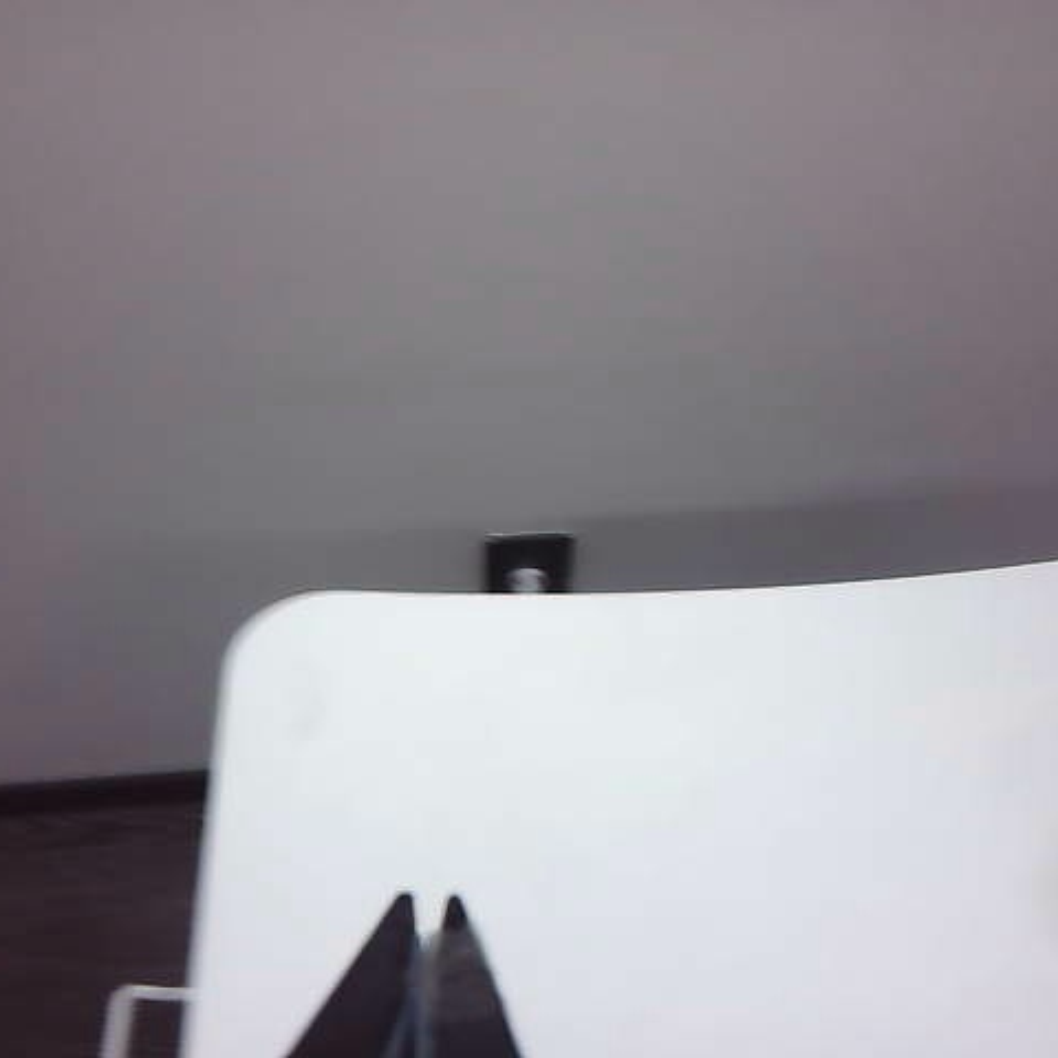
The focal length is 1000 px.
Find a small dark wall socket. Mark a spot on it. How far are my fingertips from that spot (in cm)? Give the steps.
Where the fingertips would meet: at (423, 932), depth ≈ 9.5 cm
Small dark wall socket: at (525, 563), depth ≈ 97.0 cm
Forward = object depth - fingertip depth = 97.0 - 9.5 = 87.5 cm
Right of the fingertips ≈ 1.4 cm
Down from the fingertips ≈ -0.7 cm
Total distance = sqrt(forward^2 + right^2 + down^2) = sqrt(87.5^2 + 1.4^2 + (-0.7)^2) = 87.5 cm
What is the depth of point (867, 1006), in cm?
37.3
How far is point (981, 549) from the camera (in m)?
1.030
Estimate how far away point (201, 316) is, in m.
0.750
